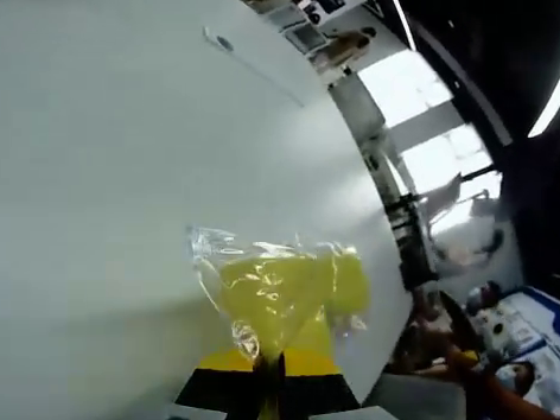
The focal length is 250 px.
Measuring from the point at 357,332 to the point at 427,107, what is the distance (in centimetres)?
480.8

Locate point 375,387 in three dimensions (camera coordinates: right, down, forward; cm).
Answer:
(16.3, 28.9, 31.7)

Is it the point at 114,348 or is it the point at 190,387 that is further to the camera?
the point at 114,348

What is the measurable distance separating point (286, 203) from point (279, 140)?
11.3cm

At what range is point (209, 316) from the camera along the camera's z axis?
156mm

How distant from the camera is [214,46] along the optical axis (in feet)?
1.081

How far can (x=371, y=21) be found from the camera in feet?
13.946

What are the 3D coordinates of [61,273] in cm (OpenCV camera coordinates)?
(-11.2, 3.1, 8.9)

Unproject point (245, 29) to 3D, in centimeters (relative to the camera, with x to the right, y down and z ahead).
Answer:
(-8.2, -45.8, 50.8)

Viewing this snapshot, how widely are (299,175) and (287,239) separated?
12.9cm

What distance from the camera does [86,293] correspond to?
0.318 ft

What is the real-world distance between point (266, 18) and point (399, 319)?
2409 mm

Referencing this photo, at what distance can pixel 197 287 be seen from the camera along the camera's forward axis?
15.8 cm

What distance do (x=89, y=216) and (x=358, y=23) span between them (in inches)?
251.93

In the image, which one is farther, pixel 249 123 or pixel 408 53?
pixel 408 53

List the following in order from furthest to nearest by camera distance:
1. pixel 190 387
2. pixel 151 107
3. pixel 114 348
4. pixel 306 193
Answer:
pixel 306 193 → pixel 151 107 → pixel 114 348 → pixel 190 387

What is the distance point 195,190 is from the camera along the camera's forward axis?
7.60 inches

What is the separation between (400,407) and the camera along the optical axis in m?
0.237

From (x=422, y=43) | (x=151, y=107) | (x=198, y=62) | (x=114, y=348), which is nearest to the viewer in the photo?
(x=114, y=348)

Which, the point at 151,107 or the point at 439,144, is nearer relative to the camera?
the point at 151,107

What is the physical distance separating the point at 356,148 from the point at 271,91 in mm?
551

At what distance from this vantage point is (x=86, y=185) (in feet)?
0.388

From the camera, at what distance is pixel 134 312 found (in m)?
0.116
